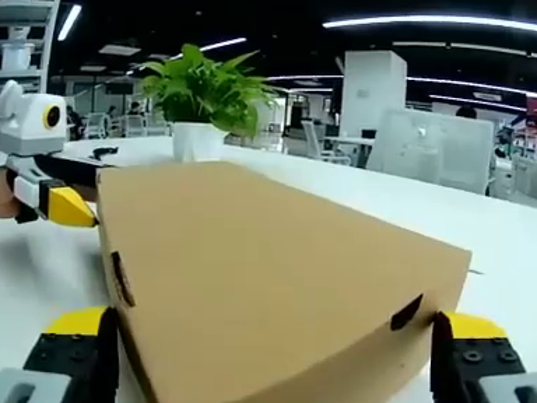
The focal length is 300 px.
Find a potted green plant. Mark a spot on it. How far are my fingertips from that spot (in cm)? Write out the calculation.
Where the fingertips would meet: at (287, 301), depth ≈ 12.8 cm
Potted green plant: at (206, 98), depth ≈ 69.8 cm
Forward = object depth - fingertip depth = 69.8 - 12.8 = 57.0 cm
Right of the fingertips ≈ -15.2 cm
Down from the fingertips ≈ -25.9 cm
Distance = √(forward² + right² + down²) = √(57.0² + (-15.2)² + (-25.9)²) = 64.4 cm
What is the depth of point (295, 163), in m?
1.036
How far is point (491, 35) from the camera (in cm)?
291.8
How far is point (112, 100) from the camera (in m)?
5.261
